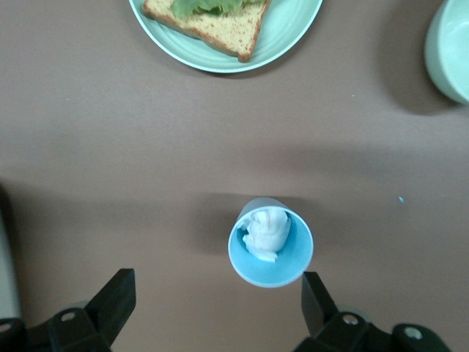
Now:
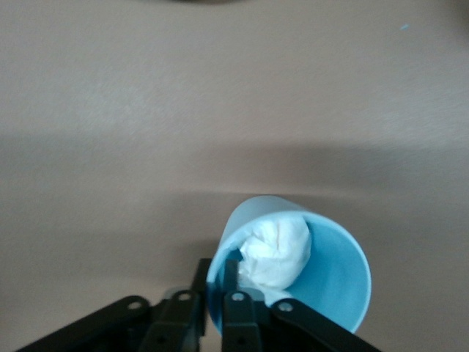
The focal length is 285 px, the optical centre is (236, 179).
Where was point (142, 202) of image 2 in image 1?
[189, 197]
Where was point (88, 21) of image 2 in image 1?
[160, 86]
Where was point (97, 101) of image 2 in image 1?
[163, 134]
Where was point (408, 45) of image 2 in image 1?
[357, 105]
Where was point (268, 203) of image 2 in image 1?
[268, 200]
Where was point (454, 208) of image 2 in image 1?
[385, 206]
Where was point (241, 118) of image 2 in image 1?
[253, 147]
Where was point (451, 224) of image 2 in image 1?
[384, 216]
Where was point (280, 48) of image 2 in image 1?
[278, 105]
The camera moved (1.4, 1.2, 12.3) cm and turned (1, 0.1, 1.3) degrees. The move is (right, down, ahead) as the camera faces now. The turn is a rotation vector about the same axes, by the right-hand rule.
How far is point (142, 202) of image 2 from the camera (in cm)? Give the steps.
Match in image 1: (189, 197)
Lens distortion: small
Without the rotation = (189, 197) rotated by (-1, -0.1, -1.3) degrees = (189, 203)
Shift in x = 189 - 142 = 47 px
Pixels from centre = 189 - 236 = -47 px
Depth = (focal length * move right - pixels from centre * move ahead) / shift = (285 * 1.4 - (-47) * 12.3) / 47 = (399 - (-578.1)) / 47 = 977.1 / 47 = 20.8 cm
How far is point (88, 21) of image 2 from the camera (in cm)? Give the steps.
Match in image 1: (160, 86)
Lens distortion: small
Without the rotation = (160, 86) rotated by (-1, -0.1, -1.3) degrees = (158, 93)
Shift in y = 93 - 21 = 72 px
Pixels from centre = 93 - 179 = -86 px
Depth = (focal length * move down - pixels from centre * move ahead) / shift = (285 * 1.2 - (-86) * 12.3) / 72 = (342 - (-1057.8)) / 72 = 1399.8 / 72 = 19.4 cm
